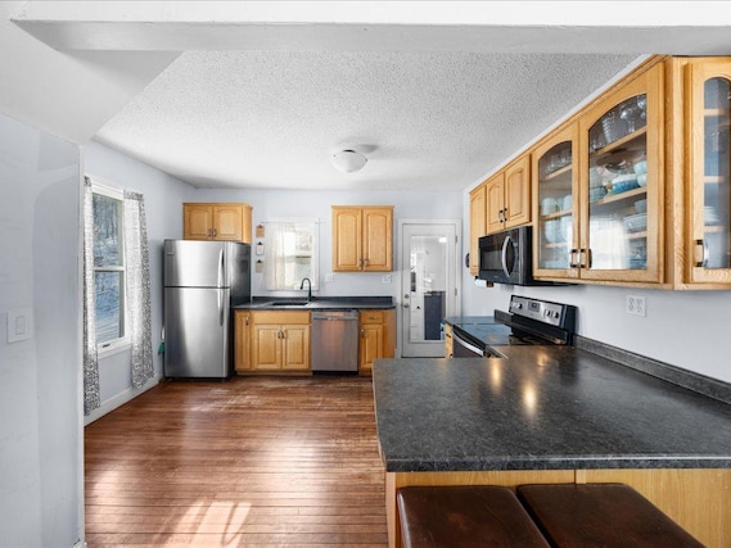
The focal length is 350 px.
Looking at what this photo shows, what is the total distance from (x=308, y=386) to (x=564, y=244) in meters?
2.93

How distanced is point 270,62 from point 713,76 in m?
1.81

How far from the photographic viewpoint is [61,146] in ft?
4.69

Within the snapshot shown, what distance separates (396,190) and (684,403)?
387 centimetres

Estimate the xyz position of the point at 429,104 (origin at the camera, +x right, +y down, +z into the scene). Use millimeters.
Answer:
(412, -1084, 2208)

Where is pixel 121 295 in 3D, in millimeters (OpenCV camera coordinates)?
(-2374, 213, 3402)

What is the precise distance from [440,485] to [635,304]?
1.37 meters

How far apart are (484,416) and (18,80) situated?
186cm

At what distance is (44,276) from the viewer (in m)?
1.39

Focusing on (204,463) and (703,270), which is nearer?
(703,270)

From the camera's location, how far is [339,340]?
4075 millimetres

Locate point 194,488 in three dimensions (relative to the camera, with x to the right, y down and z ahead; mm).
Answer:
(-1012, 1273, 2066)

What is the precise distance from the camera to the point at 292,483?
2.10 meters

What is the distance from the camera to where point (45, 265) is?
1.39m

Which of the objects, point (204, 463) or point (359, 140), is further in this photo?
point (359, 140)

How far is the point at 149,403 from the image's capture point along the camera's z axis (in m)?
3.33

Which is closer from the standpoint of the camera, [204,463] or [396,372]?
[396,372]

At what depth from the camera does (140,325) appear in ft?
11.4

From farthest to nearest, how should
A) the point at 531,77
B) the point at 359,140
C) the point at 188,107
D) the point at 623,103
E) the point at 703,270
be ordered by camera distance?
the point at 359,140 > the point at 188,107 > the point at 531,77 > the point at 623,103 > the point at 703,270

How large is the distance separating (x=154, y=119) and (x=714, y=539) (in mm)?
3559

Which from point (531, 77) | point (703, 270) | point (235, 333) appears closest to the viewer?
point (703, 270)

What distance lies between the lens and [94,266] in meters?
3.02

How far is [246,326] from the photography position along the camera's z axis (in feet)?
13.4
